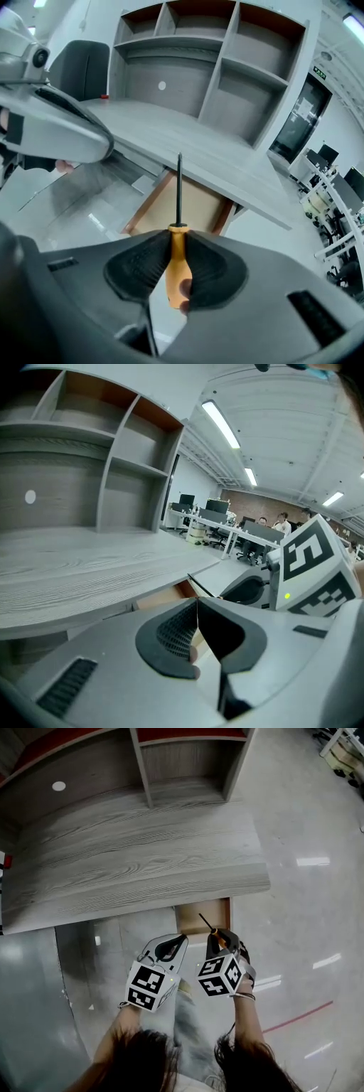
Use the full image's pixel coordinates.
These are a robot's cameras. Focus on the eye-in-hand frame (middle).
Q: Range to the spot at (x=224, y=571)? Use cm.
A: 186 cm
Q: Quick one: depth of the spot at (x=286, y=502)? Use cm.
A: 291 cm
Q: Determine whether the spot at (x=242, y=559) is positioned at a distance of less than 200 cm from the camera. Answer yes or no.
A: no
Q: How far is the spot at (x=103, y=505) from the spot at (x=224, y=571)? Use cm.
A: 196 cm
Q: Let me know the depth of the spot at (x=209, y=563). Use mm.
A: 325 mm
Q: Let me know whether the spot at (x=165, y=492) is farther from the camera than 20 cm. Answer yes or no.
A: yes
